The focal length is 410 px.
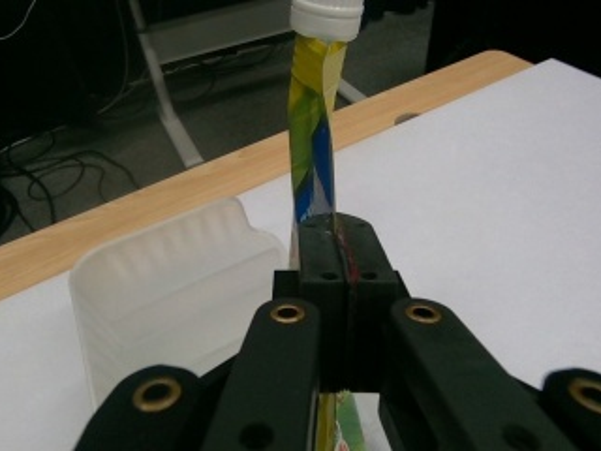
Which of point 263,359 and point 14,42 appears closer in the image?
point 263,359

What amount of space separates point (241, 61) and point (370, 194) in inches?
71.31

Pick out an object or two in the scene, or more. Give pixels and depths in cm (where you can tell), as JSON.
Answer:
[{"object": "thin pouch", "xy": [312, 141]}, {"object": "tray", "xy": [166, 290], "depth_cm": 30.7}]

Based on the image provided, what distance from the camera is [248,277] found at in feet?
0.986

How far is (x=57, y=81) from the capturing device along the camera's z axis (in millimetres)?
1471

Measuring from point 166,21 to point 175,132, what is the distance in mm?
414

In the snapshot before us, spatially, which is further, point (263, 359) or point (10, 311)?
point (10, 311)

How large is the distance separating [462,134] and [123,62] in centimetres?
156.8

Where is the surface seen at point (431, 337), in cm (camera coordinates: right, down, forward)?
(2.1, 1.8, 6.7)

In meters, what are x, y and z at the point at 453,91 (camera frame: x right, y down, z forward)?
(0.216, -0.190, 0.579)

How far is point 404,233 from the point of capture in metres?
0.386

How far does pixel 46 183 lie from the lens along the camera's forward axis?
146.0 centimetres

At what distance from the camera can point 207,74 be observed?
1940 mm

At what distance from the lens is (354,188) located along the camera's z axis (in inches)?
16.90

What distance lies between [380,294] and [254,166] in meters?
0.423

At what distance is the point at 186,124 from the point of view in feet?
5.437

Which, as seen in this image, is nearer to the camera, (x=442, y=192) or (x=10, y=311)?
(x=10, y=311)

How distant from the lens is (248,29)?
65.69 inches
